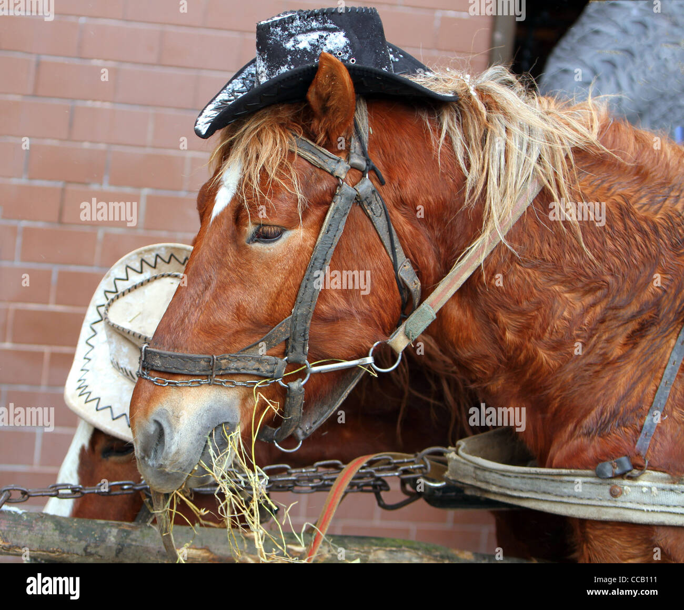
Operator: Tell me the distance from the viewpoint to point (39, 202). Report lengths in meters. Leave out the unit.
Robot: 1.8
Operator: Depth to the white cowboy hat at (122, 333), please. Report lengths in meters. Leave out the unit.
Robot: 1.3
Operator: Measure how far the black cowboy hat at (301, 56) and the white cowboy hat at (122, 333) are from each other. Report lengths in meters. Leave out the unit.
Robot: 0.5
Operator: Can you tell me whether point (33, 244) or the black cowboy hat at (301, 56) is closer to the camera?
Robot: black cowboy hat at (301, 56)
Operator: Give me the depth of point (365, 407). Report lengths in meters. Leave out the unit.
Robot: 1.4
